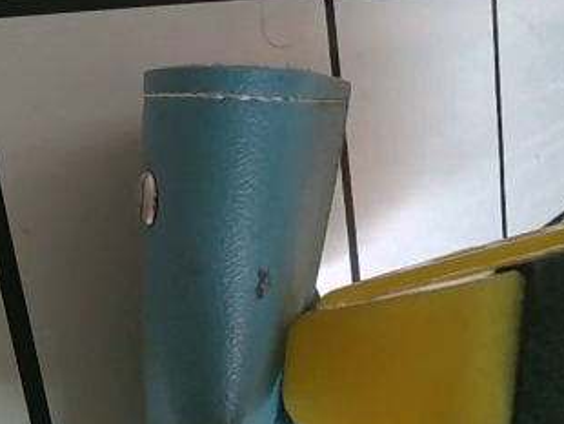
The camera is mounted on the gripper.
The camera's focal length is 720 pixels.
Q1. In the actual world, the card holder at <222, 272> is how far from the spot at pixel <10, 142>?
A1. 5.1 centimeters

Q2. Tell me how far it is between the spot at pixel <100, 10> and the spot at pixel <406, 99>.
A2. 11.0 centimeters

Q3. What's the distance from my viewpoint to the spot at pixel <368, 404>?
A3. 8.8 centimeters

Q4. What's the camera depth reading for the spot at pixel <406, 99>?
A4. 21.2 centimeters

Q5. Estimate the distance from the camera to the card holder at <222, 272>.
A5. 8.0 centimeters

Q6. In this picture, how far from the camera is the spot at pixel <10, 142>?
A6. 11.1 centimeters

